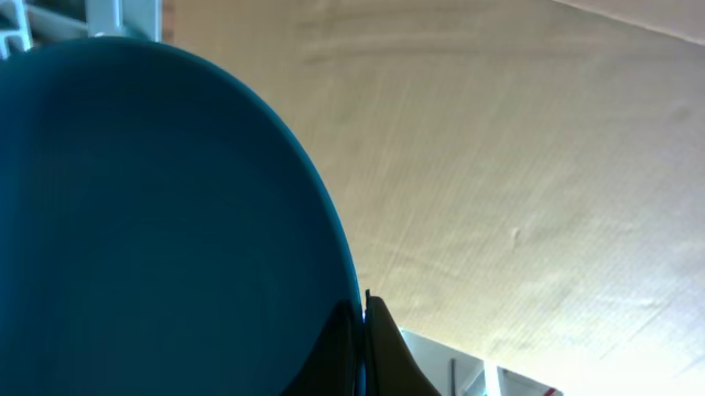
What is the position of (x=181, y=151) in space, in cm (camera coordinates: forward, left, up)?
(13.6, 6.4, 1.7)

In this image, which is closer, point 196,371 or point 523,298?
point 196,371

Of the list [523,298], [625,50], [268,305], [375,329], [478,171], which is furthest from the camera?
[523,298]

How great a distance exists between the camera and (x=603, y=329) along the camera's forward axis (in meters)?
0.407

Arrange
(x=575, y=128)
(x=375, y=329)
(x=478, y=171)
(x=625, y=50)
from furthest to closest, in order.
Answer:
(x=478, y=171), (x=575, y=128), (x=625, y=50), (x=375, y=329)

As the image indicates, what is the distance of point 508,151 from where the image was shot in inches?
13.60

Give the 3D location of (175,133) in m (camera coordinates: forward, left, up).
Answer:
(0.134, 0.065, 0.024)

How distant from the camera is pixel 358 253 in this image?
1.476 ft

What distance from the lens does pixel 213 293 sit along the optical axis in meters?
0.138

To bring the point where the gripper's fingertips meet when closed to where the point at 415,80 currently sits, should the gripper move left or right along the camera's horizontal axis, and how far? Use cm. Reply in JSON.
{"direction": "right", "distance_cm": 6.4}

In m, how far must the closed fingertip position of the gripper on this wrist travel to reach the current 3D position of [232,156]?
0.074

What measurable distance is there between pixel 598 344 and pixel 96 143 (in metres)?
0.521

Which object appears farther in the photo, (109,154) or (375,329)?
(109,154)

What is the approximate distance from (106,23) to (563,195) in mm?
396

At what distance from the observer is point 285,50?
357 millimetres

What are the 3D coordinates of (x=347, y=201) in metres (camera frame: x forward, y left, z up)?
(0.419, 0.002, -0.007)

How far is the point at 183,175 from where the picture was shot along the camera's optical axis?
13.8 centimetres

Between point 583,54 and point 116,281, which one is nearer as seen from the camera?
point 116,281

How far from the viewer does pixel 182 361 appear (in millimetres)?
141

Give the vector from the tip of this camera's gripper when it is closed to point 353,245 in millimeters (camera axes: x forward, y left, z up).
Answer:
(352, -5, -27)

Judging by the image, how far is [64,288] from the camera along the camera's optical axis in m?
0.150

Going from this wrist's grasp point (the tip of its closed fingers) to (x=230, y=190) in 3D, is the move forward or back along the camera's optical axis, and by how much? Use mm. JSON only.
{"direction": "forward", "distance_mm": 38}

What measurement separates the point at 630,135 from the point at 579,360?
28.6 cm

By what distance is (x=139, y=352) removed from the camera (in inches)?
5.70

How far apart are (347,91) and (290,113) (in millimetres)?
69

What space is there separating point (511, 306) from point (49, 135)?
1.480 ft

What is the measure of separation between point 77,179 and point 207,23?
276 millimetres
